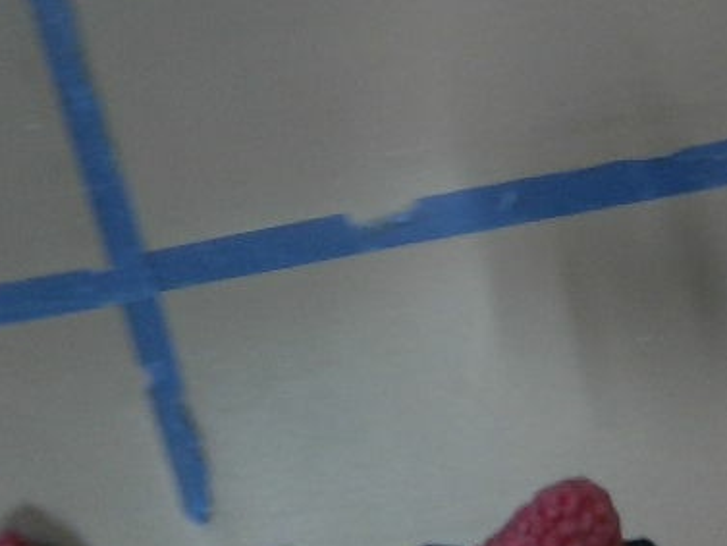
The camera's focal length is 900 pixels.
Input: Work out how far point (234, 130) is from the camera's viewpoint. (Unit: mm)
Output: ~205 mm
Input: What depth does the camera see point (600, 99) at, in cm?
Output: ~18.8 cm
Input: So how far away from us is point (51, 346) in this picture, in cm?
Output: ~22.6 cm
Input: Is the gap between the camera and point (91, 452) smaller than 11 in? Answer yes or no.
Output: Yes
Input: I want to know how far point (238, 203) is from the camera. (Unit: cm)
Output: ~20.9 cm
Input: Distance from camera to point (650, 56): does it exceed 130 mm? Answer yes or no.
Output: Yes
